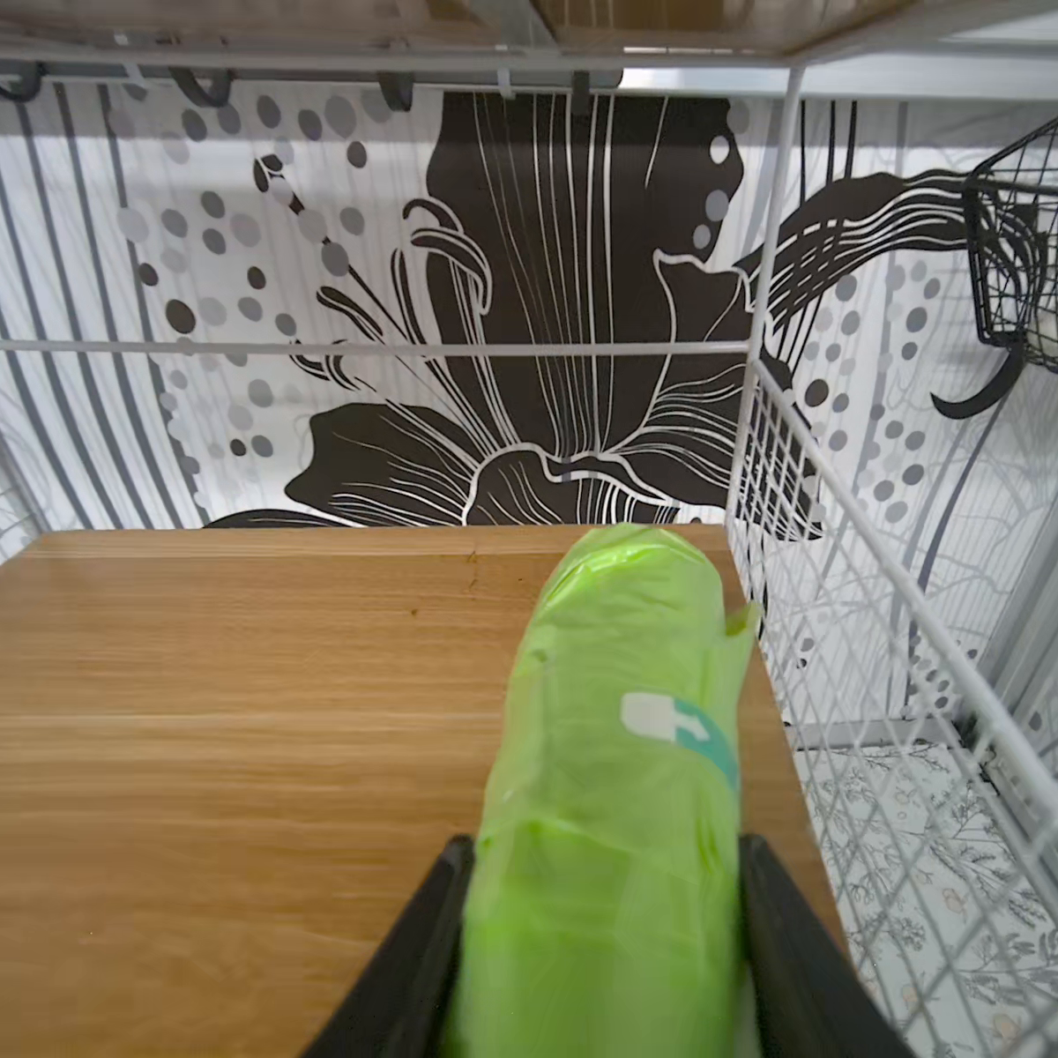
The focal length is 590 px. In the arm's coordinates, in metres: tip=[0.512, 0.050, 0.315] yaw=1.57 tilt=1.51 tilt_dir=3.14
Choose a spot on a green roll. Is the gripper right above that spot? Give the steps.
Green roll: pixel (611, 778)
Where the gripper would land: (609, 867)
Error right in the picture ~ 0.000 m
Error up in the picture ~ 0.005 m
Picture right, in the arm's axes = (cos(yaw), sin(yaw)) = (cos(1.57), sin(1.57)) = (0.001, 1.000)
Picture up, in the arm's axes = (-sin(yaw), cos(yaw)) = (-1.000, 0.001)
Move = error right * picture right + error up * picture up = 0.000 * (0.001, 1.000) + 0.005 * (-1.000, 0.001) = (-0.005, 0.000) m
Target = tip + move = (0.512, 0.050) + (-0.005, 0.000) = (0.507, 0.050) m
Length of the move = sqrt((-0.005)**2 + 0.000**2) = 0.005 m
Lined up (within 0.02 m)? 0.005 < 0.02, so yes
